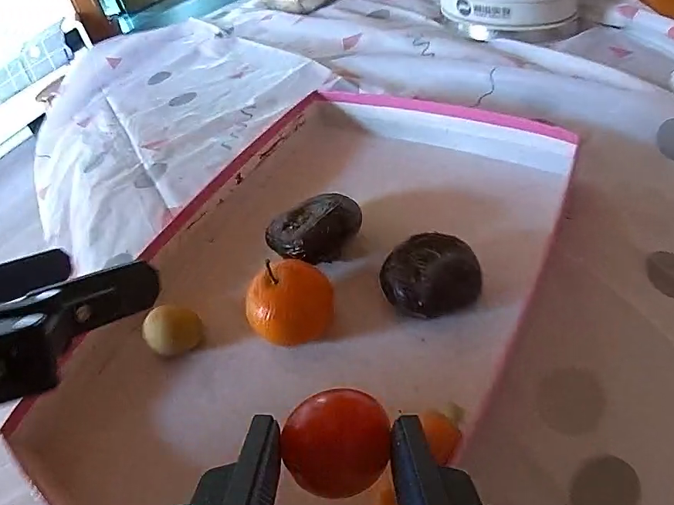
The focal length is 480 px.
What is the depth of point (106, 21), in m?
1.916
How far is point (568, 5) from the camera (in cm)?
34.6
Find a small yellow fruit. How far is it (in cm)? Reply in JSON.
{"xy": [171, 329], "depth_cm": 21.5}
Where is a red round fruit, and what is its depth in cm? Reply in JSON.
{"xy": [337, 437], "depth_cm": 11.1}
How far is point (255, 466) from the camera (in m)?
0.094
